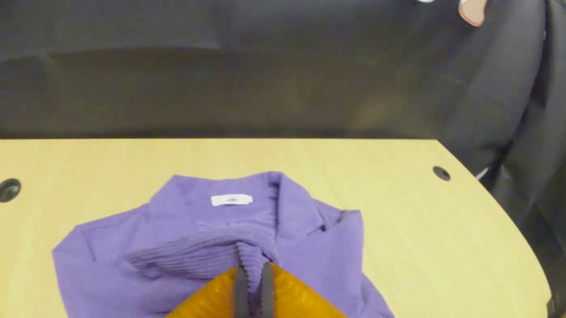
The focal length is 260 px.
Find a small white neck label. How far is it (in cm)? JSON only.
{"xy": [222, 199], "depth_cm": 36.3}
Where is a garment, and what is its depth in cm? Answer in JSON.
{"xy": [287, 232], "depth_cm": 30.8}
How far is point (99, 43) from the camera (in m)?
0.350
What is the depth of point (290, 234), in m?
0.306
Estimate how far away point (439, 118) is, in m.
0.570
